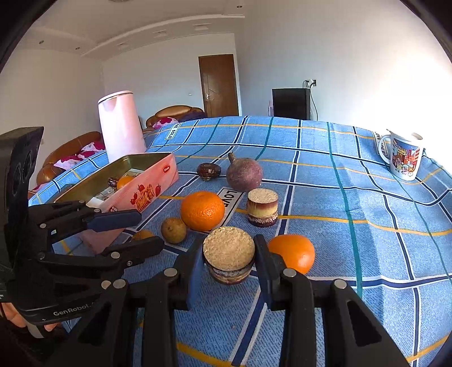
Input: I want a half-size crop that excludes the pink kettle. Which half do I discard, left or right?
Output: Left.
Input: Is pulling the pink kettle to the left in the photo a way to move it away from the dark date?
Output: Yes.
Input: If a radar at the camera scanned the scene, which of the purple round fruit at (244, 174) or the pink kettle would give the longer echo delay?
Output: The pink kettle.
